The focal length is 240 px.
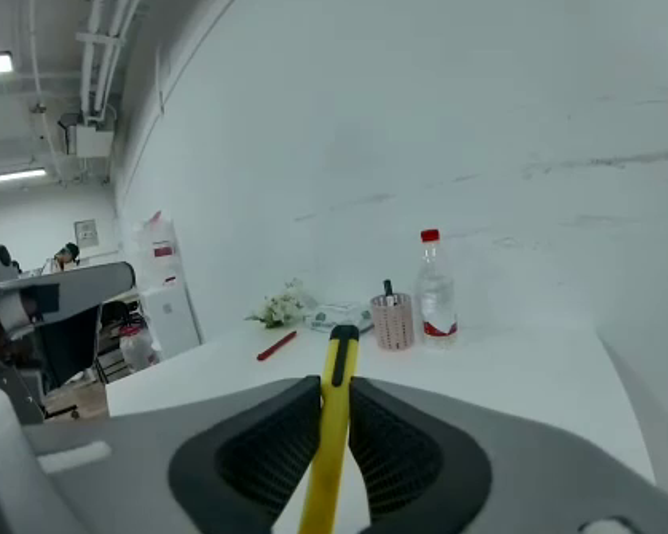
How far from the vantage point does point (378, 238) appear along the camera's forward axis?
0.563 meters

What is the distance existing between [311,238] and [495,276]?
0.480 metres

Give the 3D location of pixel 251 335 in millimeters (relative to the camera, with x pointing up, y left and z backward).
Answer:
(-199, 240, -663)

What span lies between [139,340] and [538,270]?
7.888 ft

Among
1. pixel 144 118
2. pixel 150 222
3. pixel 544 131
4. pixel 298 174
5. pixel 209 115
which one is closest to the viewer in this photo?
pixel 544 131

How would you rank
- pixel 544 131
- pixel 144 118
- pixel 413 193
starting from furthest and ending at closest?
pixel 144 118
pixel 413 193
pixel 544 131

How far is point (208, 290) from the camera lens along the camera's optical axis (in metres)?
1.260

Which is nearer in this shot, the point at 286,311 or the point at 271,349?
the point at 271,349

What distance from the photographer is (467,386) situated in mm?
310

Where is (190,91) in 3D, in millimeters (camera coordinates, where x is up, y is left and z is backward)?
(927, 763, -992)

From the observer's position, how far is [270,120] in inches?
27.24

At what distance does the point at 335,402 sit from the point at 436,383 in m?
0.307

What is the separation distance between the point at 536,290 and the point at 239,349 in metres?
0.674

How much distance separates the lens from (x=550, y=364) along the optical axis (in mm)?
285

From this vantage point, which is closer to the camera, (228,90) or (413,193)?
(413,193)

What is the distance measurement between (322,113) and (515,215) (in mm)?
518

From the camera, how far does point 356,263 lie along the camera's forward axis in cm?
61.8

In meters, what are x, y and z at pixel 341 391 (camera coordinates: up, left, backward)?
(-0.057, -0.004, -0.103)

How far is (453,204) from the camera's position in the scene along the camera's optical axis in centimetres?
44.2

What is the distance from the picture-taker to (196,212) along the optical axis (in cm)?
115.6

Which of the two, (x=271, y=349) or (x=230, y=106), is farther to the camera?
(x=230, y=106)

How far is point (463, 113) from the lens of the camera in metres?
0.382

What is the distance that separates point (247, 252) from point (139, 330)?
163.2 centimetres
